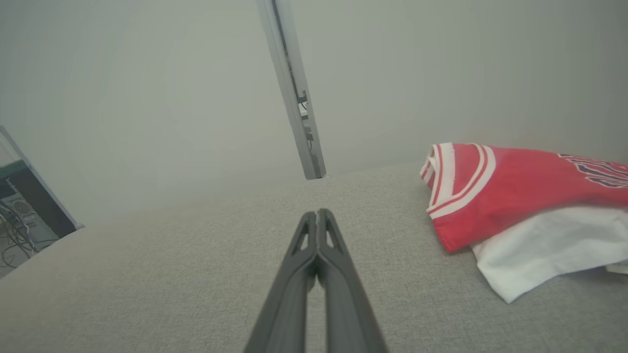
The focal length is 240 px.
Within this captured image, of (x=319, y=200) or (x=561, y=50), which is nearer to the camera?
(x=319, y=200)

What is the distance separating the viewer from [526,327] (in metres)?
0.167

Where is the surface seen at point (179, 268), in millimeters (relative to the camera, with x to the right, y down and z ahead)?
(-166, 90, 298)

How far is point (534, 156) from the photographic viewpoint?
0.836ft

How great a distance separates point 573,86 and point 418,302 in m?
0.777

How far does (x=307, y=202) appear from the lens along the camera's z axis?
37.3 centimetres

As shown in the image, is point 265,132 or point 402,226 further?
point 265,132

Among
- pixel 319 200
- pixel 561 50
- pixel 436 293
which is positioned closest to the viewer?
pixel 436 293

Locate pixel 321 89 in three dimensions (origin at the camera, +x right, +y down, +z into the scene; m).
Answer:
(0.023, -0.279, 0.629)

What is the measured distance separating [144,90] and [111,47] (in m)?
0.123

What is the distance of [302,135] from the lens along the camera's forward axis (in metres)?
0.701

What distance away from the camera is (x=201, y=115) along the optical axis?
2.238 feet

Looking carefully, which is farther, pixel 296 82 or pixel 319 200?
pixel 296 82

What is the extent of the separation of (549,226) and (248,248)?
11.97 inches

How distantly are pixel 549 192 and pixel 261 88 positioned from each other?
627 millimetres

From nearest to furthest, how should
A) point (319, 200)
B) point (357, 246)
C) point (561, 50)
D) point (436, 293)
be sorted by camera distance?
1. point (436, 293)
2. point (357, 246)
3. point (319, 200)
4. point (561, 50)

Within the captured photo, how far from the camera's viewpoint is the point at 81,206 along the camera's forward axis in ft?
2.825

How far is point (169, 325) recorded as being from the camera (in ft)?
0.753

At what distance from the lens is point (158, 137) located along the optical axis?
2.358 ft

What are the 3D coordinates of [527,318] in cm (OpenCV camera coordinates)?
(16.1, 9.1, 17.3)

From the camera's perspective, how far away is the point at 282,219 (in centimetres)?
34.7

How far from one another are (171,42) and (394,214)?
68.6 centimetres

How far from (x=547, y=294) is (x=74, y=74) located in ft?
3.430
